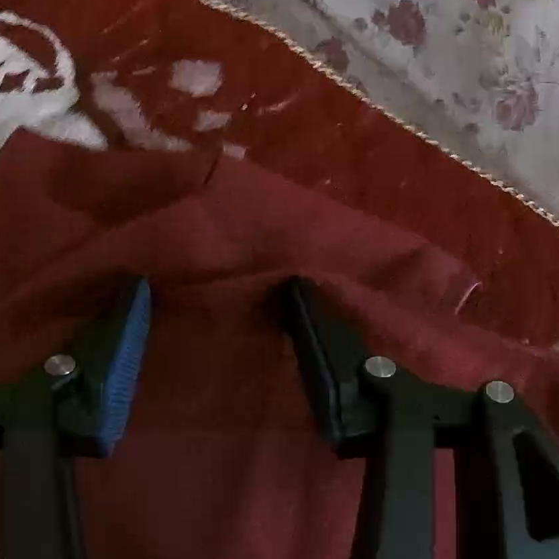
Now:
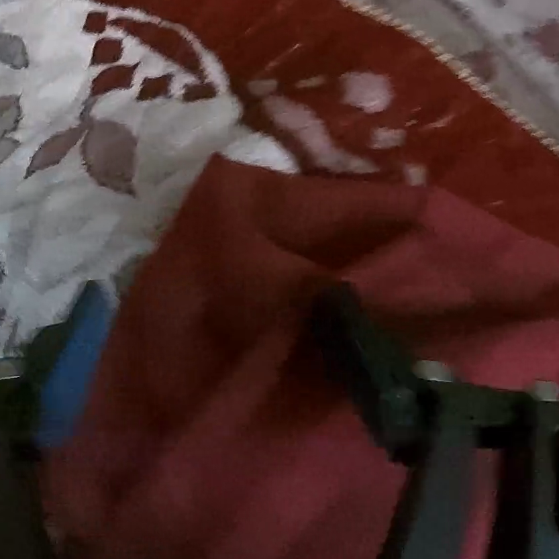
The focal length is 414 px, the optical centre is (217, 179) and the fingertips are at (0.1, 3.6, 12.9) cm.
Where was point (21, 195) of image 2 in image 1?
out of view
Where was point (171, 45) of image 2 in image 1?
[34, 44]
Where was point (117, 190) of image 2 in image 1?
out of view
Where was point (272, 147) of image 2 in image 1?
[85, 125]
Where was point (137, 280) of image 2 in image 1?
out of view
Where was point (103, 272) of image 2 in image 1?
out of view
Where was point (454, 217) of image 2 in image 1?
[249, 185]
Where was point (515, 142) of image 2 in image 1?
[365, 124]
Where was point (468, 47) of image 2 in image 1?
[320, 36]
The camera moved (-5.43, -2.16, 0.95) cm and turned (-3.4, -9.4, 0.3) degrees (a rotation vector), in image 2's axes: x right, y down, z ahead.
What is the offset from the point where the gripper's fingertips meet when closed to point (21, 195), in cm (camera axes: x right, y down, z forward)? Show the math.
In image 1: out of view, so can't triangulate
Depth ≈ 20.9 cm
Right of the camera ≈ -10.7 cm
Down from the camera ≈ 0.9 cm
Offset = (right, down, depth) - fingertips = (-10.7, 0.9, 20.9) - (0.1, 3.6, 12.9) = (-10.8, -2.7, 8.0) cm
Between the fingers? no
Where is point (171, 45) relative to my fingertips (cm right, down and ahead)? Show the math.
In image 1: (34, 44)
Lens distortion: too large to triangulate
Depth ≈ 26.0 cm
Right of the camera ≈ -3.0 cm
Down from the camera ≈ -8.8 cm
Offset = (right, down, depth) - fingertips = (-3.0, -8.8, 26.0) - (0.1, 3.6, 12.9) = (-3.1, -12.4, 13.1) cm
Between the fingers? no
